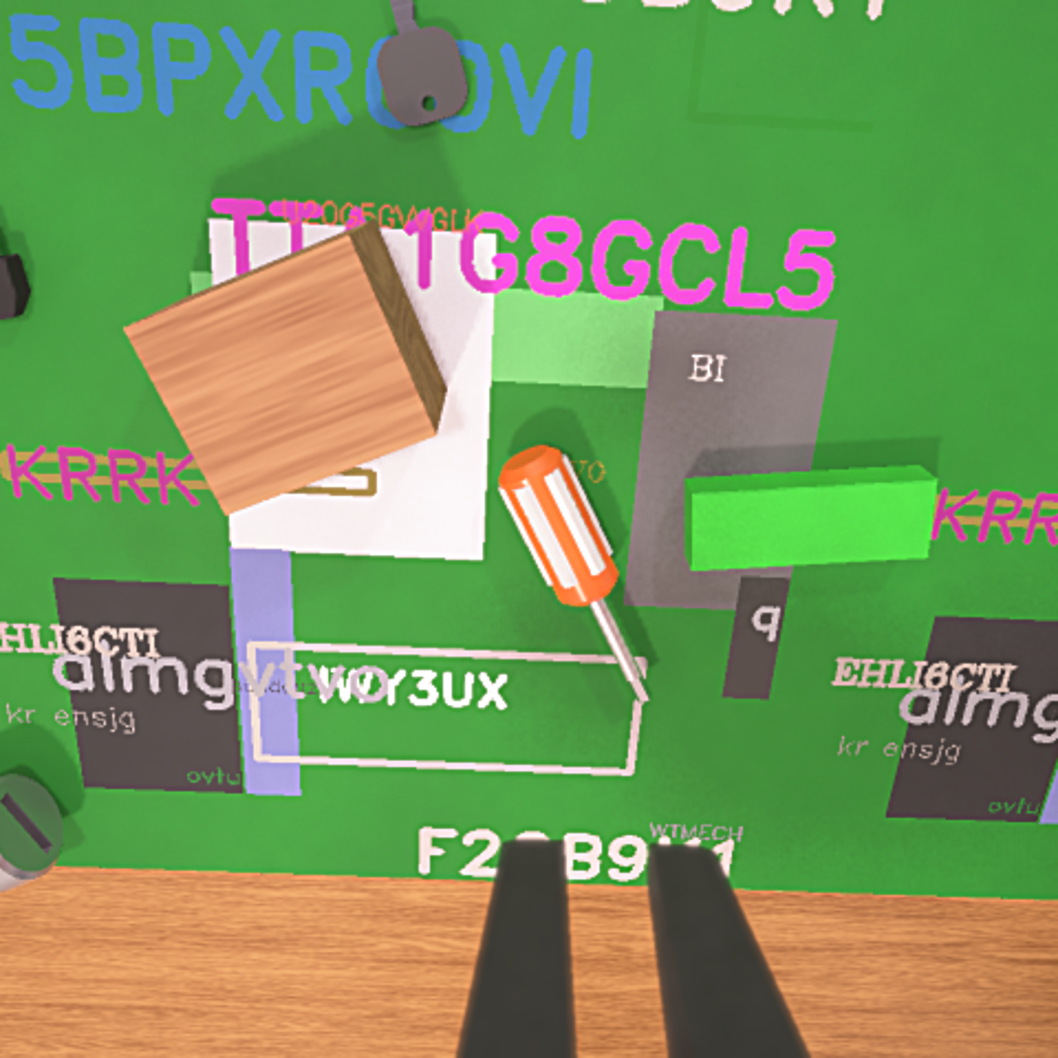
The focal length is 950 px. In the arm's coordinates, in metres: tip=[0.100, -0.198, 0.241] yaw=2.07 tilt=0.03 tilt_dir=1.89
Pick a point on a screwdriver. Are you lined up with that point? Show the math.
Screwdriver: at (567, 543)
Where the gripper would land: (543, 398)
Error right in the picture ≈ 0.008 m
Error up in the picture ≈ -0.040 m
Picture right, in the arm's axes = (cos(yaw), sin(yaw)) = (cos(2.07), sin(2.07)) = (-0.479, 0.878)
Picture up, in the arm's axes = (-sin(yaw), cos(yaw)) = (-0.878, -0.479)
Move = error right × picture right + error up × picture up = 0.008 × (-0.479, 0.878) + (-0.040) × (-0.878, -0.479) = (0.031, 0.026) m
Goal = tip + move = (0.100, -0.198) + (0.031, 0.026) = (0.131, -0.172) m
Distance to move = √(0.031² + 0.026²) = 0.040 m
Lined up (within 0.02 m)? 0.040 ≥ 0.02, so no
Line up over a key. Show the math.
Key: at (419, 69)
Where the gripper would land: (543, 398)
Error right in the picture ≈ -0.038 m
Error up in the picture ≈ 0.091 m
Picture right, in the arm's axes = (cos(yaw), sin(yaw)) = (cos(2.07), sin(2.07)) = (-0.479, 0.878)
Picture up, in the arm's axes = (-sin(yaw), cos(yaw)) = (-0.878, -0.479)
Move = error right × picture right + error up × picture up = -0.038 × (-0.479, 0.878) + 0.091 × (-0.878, -0.479) = (-0.062, -0.077) m
Goal = tip + move = (0.100, -0.198) + (-0.062, -0.077) = (0.038, -0.275) m
Distance to move = √((-0.062)² + (-0.077)²) = 0.099 m
Already lined up (within 0.02 m)? 0.099 ≥ 0.02, so no
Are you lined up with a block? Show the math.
Block: at (296, 369)
Where the gripper would land: (543, 398)
Error right in the picture ≈ -0.066 m
Error up in the picture ≈ 0.019 m
Picture right, in the arm's axes = (cos(yaw), sin(yaw)) = (cos(2.07), sin(2.07)) = (-0.479, 0.878)
Picture up, in the arm's axes = (-sin(yaw), cos(yaw)) = (-0.878, -0.479)
Move = error right × picture right + error up × picture up = -0.066 × (-0.479, 0.878) + 0.019 × (-0.878, -0.479) = (0.015, -0.067) m
Goal = tip + move = (0.100, -0.198) + (0.015, -0.067) = (0.115, -0.265) m
Distance to move = √(0.015² + (-0.067)²) = 0.069 m
Lined up (within 0.02 m)? 0.069 ≥ 0.02, so no
